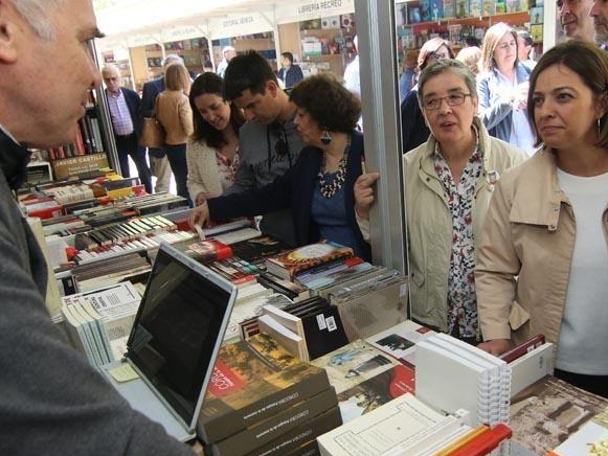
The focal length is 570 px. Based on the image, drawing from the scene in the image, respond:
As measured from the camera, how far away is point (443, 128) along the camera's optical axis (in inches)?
87.7

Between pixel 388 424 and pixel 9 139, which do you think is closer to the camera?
pixel 9 139

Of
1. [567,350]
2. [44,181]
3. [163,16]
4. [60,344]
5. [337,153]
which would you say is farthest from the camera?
[163,16]

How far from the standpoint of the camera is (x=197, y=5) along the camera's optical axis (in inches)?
409

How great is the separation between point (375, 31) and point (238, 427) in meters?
1.41

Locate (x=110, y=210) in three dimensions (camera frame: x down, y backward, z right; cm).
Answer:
(-11, -371, -120)

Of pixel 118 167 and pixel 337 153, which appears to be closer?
pixel 337 153

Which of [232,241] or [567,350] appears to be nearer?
[567,350]

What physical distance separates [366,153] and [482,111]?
2.11 metres

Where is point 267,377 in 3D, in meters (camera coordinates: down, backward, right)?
(0.37, -1.40, -0.09)

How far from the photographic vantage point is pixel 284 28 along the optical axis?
10.8 m

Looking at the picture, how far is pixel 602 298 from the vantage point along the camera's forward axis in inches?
65.8

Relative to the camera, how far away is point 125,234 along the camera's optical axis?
3.14 m

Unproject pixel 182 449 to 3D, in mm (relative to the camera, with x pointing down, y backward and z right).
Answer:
(305, -795, -164)

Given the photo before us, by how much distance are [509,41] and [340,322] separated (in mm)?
3564

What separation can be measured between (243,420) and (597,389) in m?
1.18

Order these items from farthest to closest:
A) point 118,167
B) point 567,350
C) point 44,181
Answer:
point 118,167 > point 44,181 > point 567,350

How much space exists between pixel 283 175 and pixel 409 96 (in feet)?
2.97

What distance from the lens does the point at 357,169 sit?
2496mm

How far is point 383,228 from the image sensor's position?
225cm

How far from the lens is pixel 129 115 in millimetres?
7898

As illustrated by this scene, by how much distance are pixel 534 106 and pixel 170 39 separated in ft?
46.7

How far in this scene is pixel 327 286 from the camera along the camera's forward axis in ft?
6.58
